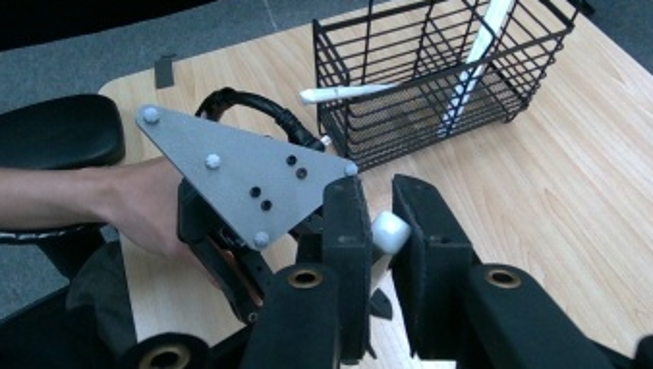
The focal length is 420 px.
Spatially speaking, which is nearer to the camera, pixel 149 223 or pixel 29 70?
pixel 149 223

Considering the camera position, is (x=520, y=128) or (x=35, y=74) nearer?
(x=520, y=128)

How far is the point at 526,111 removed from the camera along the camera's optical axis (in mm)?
448

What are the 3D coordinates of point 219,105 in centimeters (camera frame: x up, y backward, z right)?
(4.3, -23.2, -5.8)

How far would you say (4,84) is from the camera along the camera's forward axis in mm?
1417

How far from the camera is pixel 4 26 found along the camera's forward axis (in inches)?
46.66

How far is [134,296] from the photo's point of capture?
0.36 m

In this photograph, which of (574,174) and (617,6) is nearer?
(574,174)

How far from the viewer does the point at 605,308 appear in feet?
1.10

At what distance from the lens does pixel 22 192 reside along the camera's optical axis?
0.944 feet

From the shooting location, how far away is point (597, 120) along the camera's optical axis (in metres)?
0.44

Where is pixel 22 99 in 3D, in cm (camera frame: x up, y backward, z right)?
(27.4, -137.7, -98.0)

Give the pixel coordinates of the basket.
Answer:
(433,80)

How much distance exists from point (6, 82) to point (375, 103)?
1.49 meters

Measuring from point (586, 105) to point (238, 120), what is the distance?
0.38 m

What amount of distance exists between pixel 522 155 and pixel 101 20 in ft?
4.33

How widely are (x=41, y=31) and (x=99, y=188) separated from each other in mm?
1254

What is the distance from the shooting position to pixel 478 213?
0.39 metres
